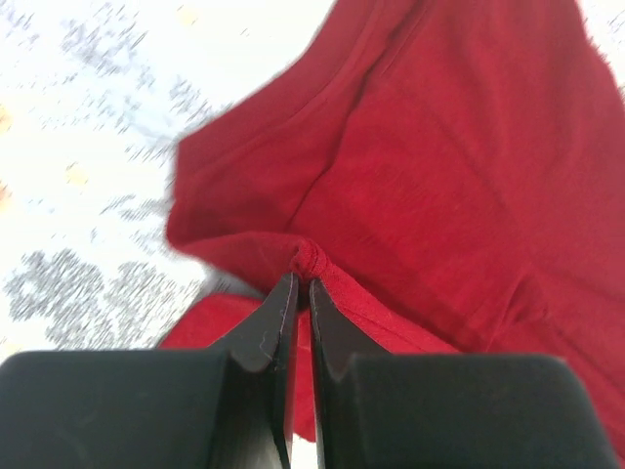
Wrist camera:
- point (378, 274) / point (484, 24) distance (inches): 6.1
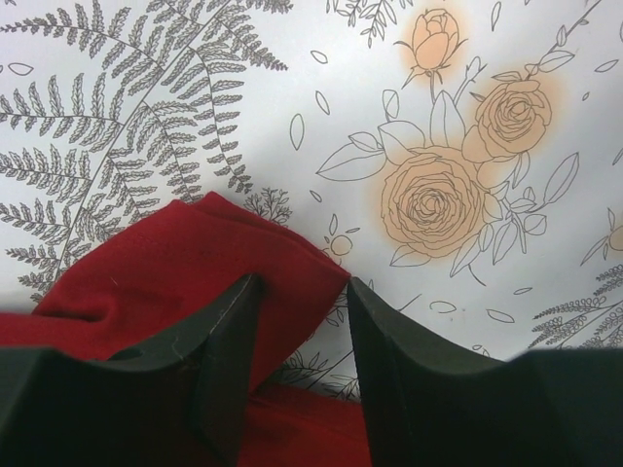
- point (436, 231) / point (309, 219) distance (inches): 1.9
